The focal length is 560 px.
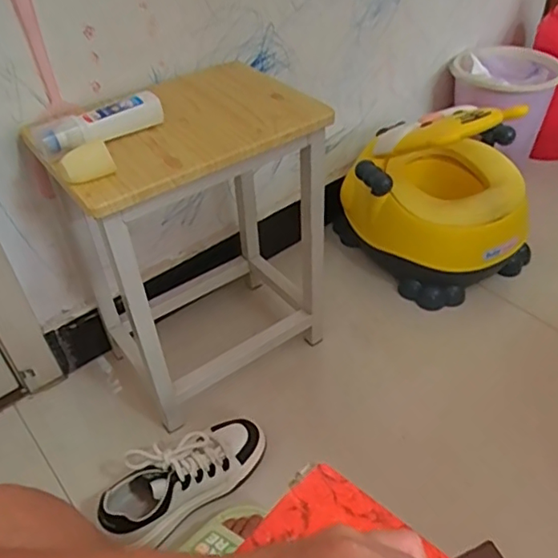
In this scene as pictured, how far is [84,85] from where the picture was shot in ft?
2.412

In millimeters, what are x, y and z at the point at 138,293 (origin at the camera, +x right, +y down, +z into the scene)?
(-176, 18, 703)

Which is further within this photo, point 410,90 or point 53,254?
point 410,90

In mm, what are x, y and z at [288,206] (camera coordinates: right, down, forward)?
(18, -144, 1116)

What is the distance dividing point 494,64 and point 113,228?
105.0 centimetres

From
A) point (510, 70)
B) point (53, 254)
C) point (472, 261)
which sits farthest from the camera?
point (510, 70)

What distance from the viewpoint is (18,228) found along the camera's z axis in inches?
31.94

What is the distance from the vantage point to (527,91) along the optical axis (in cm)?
118.3

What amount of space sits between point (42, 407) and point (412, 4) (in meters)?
1.006

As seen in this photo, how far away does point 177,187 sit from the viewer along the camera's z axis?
2.043 ft

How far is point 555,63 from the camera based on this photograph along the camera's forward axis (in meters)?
1.216

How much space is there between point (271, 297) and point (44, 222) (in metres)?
0.465

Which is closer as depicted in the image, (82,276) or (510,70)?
(82,276)

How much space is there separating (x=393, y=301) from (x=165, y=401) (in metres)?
0.496

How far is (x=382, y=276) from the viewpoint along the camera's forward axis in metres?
1.125

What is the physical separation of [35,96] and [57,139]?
0.441ft

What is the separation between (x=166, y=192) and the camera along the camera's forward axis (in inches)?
24.38

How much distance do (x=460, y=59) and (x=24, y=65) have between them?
959 mm

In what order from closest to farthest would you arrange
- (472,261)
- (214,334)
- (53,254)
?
(53,254), (472,261), (214,334)

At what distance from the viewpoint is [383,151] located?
1049 mm

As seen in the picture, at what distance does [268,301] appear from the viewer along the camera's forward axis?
3.675 ft

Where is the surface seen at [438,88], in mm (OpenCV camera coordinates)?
(360, -431, 1273)

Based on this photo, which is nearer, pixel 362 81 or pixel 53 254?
pixel 53 254
